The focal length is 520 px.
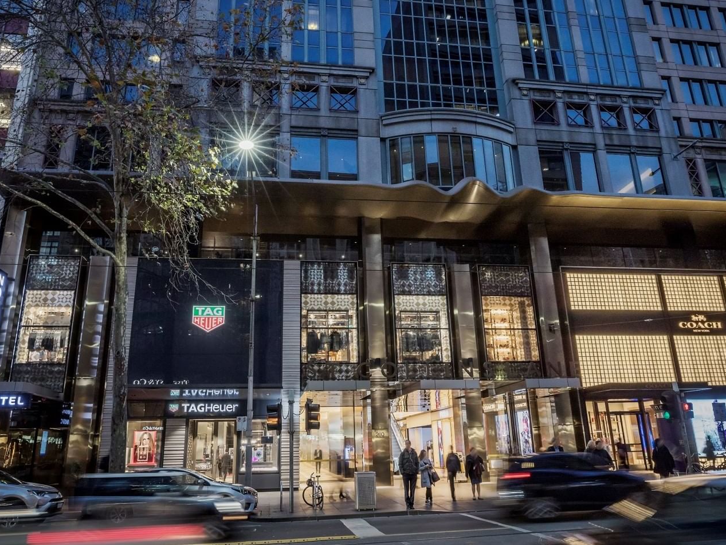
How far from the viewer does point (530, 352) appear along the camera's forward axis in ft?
85.3

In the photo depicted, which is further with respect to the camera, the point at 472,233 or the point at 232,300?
the point at 472,233

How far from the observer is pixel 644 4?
35679 mm

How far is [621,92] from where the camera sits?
1204 inches

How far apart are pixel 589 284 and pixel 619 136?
9405 mm

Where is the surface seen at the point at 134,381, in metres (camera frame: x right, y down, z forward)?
(-9.65, 4.60, 21.53)

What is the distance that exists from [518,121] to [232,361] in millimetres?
19989

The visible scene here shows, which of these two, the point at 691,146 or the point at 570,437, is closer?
the point at 570,437

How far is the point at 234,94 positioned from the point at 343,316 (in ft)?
42.2

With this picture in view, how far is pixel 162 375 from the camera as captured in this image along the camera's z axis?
2188 cm

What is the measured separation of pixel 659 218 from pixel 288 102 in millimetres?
20466

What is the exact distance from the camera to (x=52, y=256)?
23961 mm

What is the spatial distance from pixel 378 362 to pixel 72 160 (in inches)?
705

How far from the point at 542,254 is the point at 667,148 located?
10843 millimetres

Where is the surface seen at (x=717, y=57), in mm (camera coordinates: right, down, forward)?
(23832, -14460, 35350)

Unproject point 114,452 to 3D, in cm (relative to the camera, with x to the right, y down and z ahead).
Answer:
(-718, 518, 1472)

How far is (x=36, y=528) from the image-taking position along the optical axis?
12164 millimetres

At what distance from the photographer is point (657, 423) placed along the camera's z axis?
23329mm

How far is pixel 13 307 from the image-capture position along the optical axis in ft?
74.2

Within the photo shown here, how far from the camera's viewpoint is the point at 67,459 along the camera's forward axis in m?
20.6

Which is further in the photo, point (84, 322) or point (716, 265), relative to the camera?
point (716, 265)
